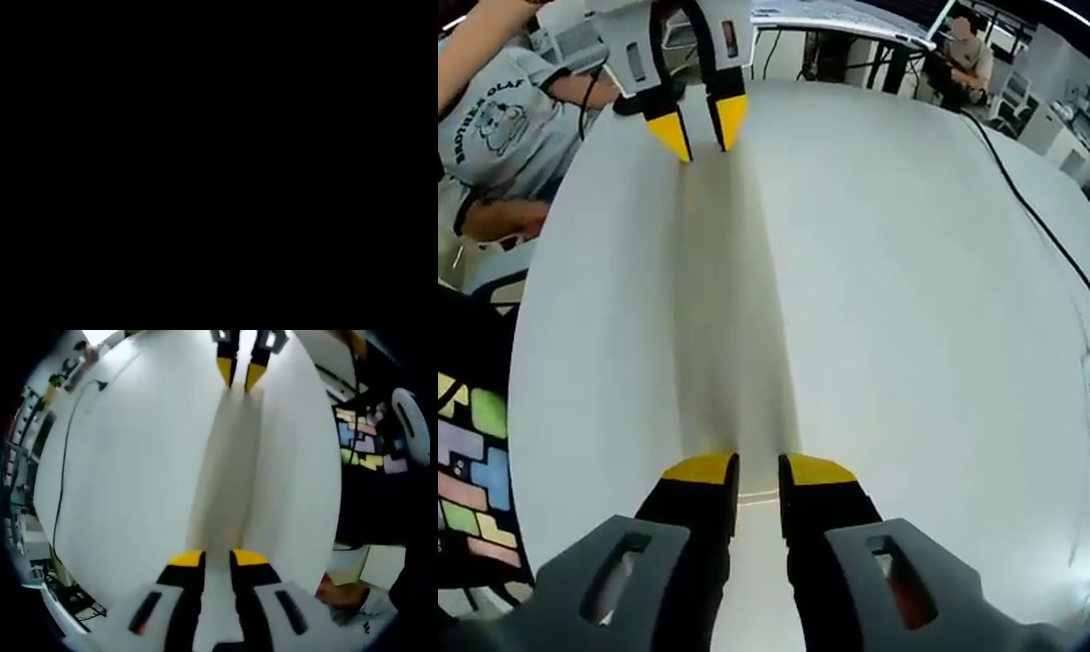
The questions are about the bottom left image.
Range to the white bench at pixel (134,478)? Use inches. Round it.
That's 7 inches.
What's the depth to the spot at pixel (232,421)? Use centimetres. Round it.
17 centimetres from the camera.
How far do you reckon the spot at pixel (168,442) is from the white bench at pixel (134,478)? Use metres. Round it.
About 0.07 metres, straight-line.
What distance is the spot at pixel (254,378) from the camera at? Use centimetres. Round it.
Looks like 12 centimetres.
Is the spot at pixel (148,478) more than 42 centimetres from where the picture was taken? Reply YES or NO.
NO
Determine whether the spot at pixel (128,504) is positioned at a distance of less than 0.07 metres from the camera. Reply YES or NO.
NO
